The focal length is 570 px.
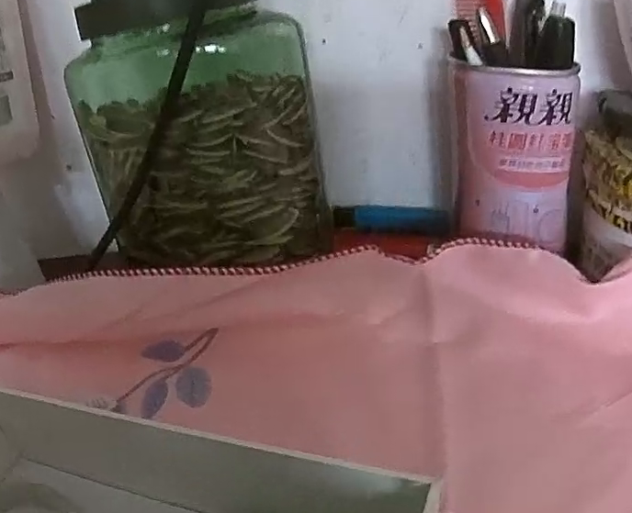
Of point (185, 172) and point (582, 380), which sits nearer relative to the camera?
point (582, 380)

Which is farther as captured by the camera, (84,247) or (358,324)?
(84,247)

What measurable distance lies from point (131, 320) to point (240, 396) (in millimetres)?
59

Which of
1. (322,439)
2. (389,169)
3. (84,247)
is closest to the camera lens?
(322,439)

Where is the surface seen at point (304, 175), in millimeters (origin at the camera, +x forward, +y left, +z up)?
(258, 5, 37)

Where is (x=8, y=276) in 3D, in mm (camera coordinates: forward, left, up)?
(315, 190, -5)

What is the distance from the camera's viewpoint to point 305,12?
28.8cm

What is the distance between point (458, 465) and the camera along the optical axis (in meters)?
0.190

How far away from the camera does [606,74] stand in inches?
10.72

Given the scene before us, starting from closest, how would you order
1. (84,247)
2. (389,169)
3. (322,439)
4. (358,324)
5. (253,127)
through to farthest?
1. (322,439)
2. (253,127)
3. (358,324)
4. (389,169)
5. (84,247)

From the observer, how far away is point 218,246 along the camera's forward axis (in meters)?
0.261

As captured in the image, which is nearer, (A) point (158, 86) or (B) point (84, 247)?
(A) point (158, 86)

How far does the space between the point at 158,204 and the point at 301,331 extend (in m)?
0.090

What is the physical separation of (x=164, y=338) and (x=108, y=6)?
6.29 inches

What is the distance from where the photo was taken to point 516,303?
0.252 m

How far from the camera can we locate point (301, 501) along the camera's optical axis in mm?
161

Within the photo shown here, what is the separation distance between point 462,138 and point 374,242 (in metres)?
0.089

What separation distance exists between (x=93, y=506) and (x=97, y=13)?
20.7 cm

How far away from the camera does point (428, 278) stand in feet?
0.879

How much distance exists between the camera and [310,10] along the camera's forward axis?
286 millimetres

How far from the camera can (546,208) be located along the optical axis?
0.255 m

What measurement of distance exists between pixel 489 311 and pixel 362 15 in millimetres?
166

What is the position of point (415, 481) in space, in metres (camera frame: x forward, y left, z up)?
(0.142, -0.028, -0.060)
